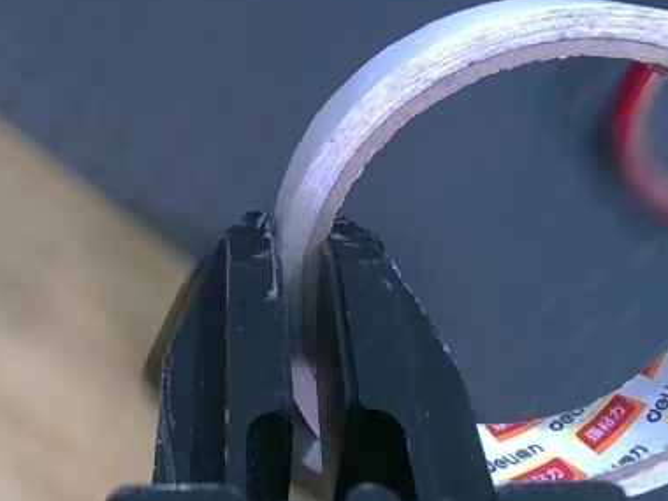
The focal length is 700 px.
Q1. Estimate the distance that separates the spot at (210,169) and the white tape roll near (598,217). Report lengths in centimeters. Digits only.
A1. 16.0

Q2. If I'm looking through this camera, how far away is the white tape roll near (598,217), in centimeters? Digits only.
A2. 29.2

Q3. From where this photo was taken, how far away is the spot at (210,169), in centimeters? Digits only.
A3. 29.9

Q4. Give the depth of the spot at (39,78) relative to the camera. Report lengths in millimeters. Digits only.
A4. 281

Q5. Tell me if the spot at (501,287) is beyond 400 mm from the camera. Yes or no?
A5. no

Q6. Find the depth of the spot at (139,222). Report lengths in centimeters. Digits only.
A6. 32.1

